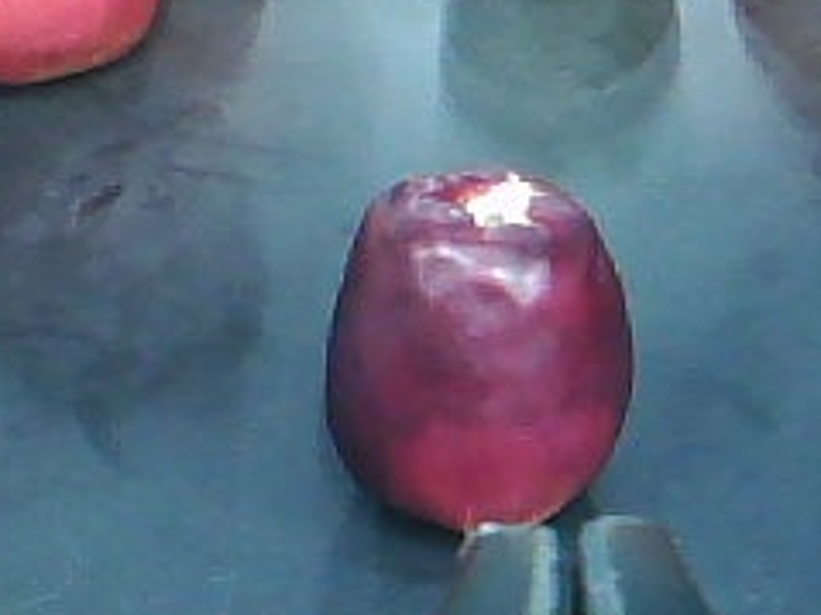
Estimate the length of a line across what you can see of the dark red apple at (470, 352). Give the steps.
Actual span ~ 7.1 cm
Edges: (328, 352), (630, 352)
Span in pixels = 630 - 328 = 302 px
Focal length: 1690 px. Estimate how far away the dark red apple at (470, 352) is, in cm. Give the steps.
Distance = focal length * actual span / span in pixels = 1690 * 7.1 / 302 = 39.7 cm
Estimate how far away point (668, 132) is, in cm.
57.1
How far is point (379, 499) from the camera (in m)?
0.430
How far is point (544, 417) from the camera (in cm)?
38.7
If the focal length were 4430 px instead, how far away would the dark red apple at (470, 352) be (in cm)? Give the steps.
Distance = focal length * actual span / span in pixels = 4430 * 7.1 / 302 = 104.1 cm
